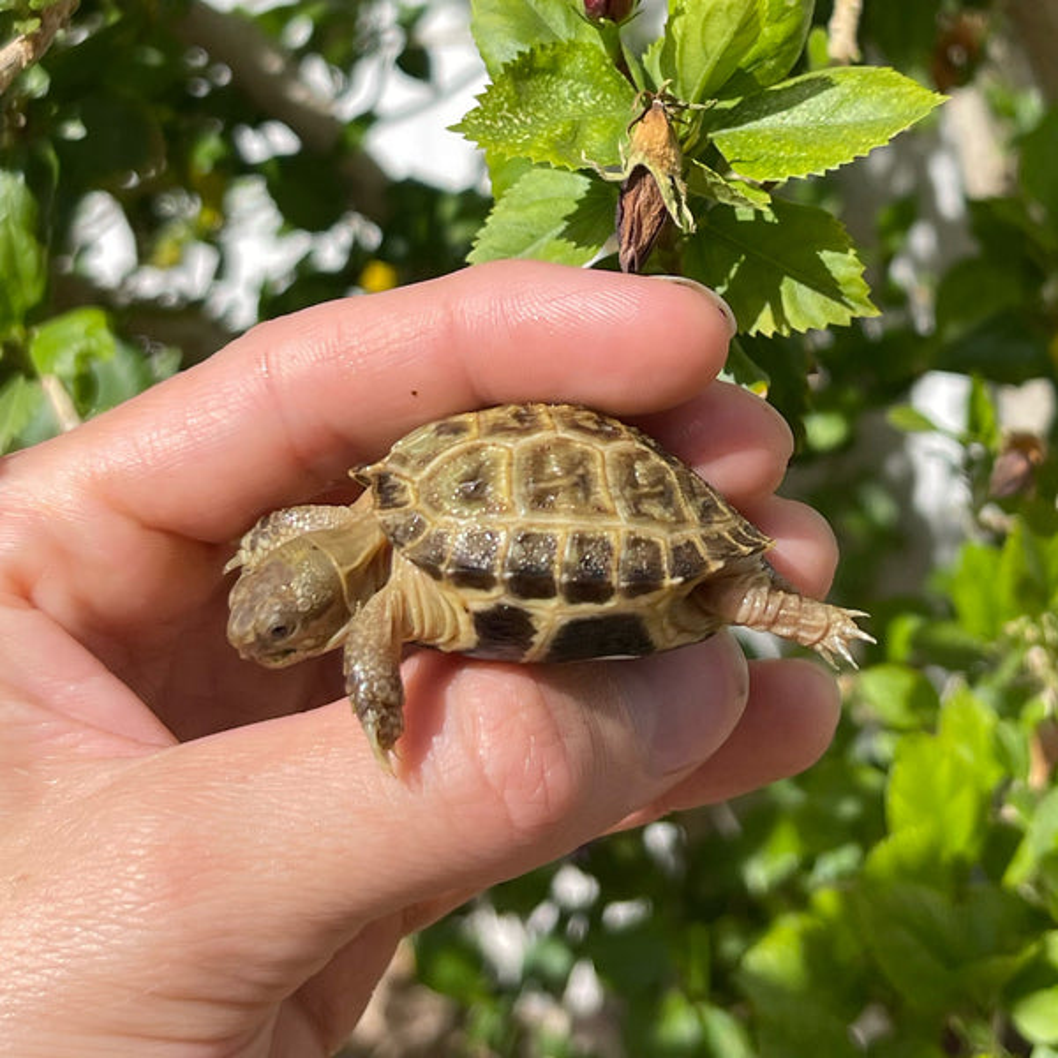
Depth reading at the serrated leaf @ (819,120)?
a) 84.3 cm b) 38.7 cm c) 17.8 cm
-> c) 17.8 cm
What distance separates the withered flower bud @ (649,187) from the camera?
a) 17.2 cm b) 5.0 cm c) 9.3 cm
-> a) 17.2 cm
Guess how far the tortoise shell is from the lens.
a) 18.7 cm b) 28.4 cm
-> a) 18.7 cm
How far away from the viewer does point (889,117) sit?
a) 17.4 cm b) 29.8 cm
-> a) 17.4 cm
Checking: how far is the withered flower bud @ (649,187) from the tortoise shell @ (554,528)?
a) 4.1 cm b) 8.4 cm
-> a) 4.1 cm
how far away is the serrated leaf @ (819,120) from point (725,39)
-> 1.5 cm
